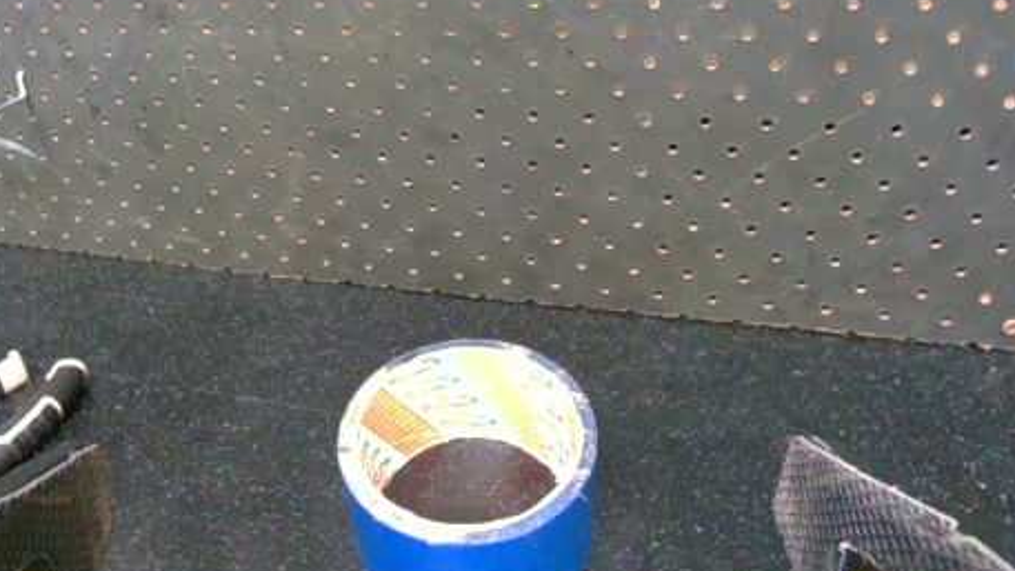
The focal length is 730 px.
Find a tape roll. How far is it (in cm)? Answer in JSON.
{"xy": [465, 389], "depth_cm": 29.2}
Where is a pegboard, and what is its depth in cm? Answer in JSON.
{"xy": [731, 81], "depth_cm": 31.8}
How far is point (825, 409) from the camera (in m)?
0.31
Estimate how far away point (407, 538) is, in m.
0.22
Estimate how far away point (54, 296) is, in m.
0.43
